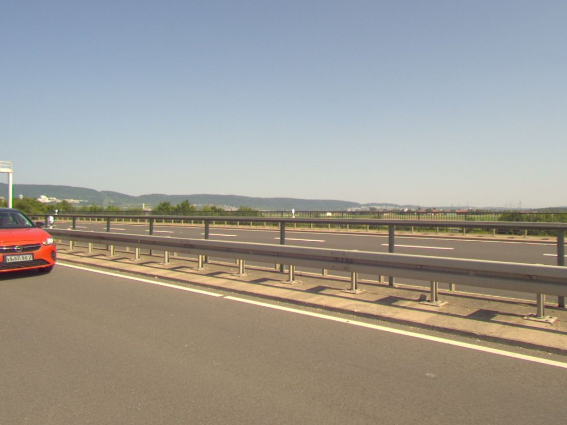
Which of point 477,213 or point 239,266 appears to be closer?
point 239,266

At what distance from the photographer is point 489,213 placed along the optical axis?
66.4ft

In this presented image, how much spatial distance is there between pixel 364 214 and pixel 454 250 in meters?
9.43

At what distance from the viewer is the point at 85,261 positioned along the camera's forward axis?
12011mm

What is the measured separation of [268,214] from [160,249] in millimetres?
20626

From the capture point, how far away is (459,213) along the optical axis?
21201 mm

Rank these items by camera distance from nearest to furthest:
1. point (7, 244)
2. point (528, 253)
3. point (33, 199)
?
1. point (7, 244)
2. point (528, 253)
3. point (33, 199)

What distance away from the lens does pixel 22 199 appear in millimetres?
78657

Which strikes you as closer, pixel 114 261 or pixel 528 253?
pixel 114 261

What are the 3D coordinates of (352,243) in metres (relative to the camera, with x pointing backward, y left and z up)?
(-19.37, -3.02, -1.30)

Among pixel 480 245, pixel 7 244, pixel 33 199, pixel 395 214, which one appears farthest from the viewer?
pixel 33 199

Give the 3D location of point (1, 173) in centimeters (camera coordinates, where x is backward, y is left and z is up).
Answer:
(-6516, 3835, 534)

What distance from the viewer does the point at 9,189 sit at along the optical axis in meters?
66.1

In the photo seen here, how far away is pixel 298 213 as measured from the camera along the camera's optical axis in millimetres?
28657

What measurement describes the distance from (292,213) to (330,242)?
24.7 ft

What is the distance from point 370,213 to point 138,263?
1601 cm

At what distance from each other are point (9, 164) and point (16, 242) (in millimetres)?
62760

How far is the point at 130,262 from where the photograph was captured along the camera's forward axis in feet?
37.0

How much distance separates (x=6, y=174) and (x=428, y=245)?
215 feet

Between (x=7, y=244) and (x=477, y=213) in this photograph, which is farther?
(x=477, y=213)

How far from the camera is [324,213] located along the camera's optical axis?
89.1 feet

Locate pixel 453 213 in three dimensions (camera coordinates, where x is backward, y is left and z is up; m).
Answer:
(-21.38, -8.26, -0.05)

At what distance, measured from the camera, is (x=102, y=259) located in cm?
1244
